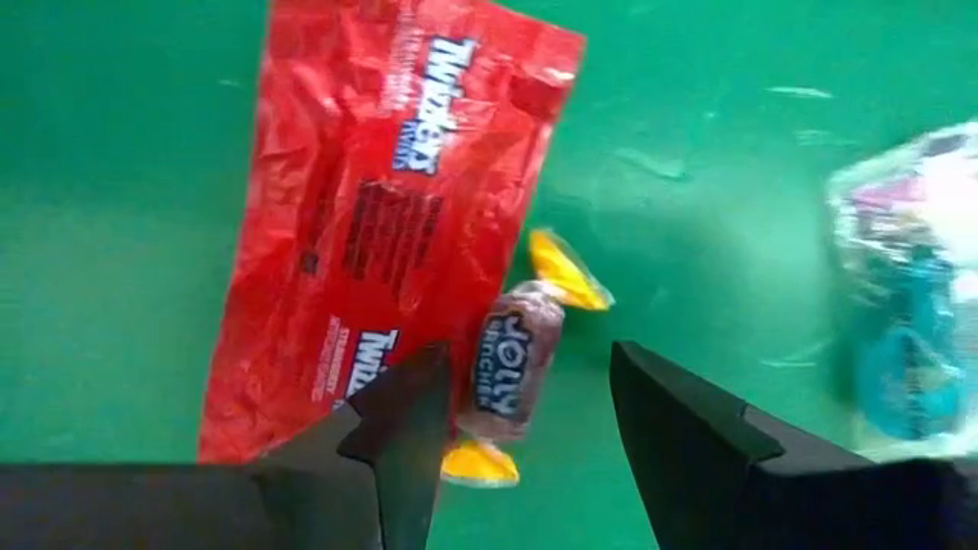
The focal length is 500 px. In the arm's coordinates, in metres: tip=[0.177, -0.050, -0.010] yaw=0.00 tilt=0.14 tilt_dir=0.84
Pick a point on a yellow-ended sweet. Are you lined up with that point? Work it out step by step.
Yellow-ended sweet: pixel (512, 355)
Spot straight below the gripper: (537, 365)
Error right in the picture ≈ -0.006 m
Error up in the picture ≈ 0.007 m
Picture right, in the arm's axes = (cos(yaw), sin(yaw)) = (cos(0.00), sin(0.00)) = (1.000, 0.000)
Picture up, in the arm's axes = (-sin(yaw), cos(yaw)) = (0.000, 1.000)
Move = error right × picture right + error up × picture up = -0.006 × (1.000, 0.000) + 0.007 × (0.000, 1.000) = (-0.006, 0.007) m
New position = tip + move = (0.177, -0.050) + (-0.006, 0.007) = (0.171, -0.043) m
Distance to move = √((-0.006)² + 0.007²) = 0.009 m
Lined up (within 0.02 m)? 0.009 < 0.02, so yes
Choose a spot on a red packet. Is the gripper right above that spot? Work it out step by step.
Red packet: pixel (382, 214)
Spot straight below the gripper: (537, 365)
Error right in the picture ≈ -0.031 m
Error up in the picture ≈ 0.035 m
Picture right, in the arm's axes = (cos(yaw), sin(yaw)) = (cos(0.00), sin(0.00)) = (1.000, 0.000)
Picture up, in the arm's axes = (-sin(yaw), cos(yaw)) = (0.000, 1.000)
Move = error right × picture right + error up × picture up = -0.031 × (1.000, 0.000) + 0.035 × (0.000, 1.000) = (-0.031, 0.035) m
New position = tip + move = (0.177, -0.050) + (-0.031, 0.035) = (0.146, -0.015) m
Distance to move = √((-0.031)² + 0.035²) = 0.047 m
Lined up (within 0.02 m)? 0.047 ≥ 0.02, so no
